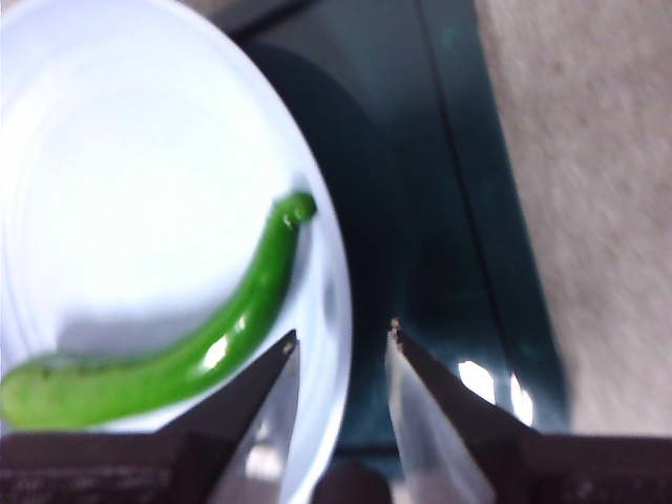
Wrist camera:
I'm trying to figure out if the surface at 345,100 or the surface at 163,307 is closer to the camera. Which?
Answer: surface at 345,100
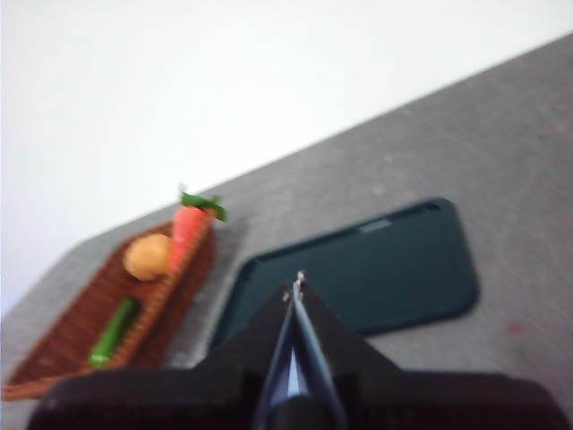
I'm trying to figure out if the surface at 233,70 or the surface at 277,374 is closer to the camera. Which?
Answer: surface at 277,374
